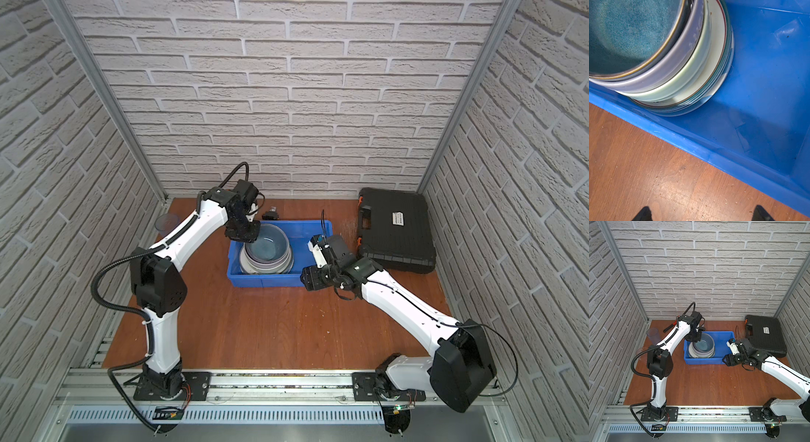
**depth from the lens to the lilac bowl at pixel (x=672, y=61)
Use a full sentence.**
The distance from the camera to the lilac bowl at pixel (x=672, y=61) is 0.135 metres.

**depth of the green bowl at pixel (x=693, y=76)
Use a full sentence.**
The distance from the camera to the green bowl at pixel (x=693, y=76) is 0.170 metres.

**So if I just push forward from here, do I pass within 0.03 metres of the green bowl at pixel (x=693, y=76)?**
no

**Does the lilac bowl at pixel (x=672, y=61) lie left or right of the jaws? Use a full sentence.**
The lateral correction needed for the lilac bowl at pixel (x=672, y=61) is to the left.

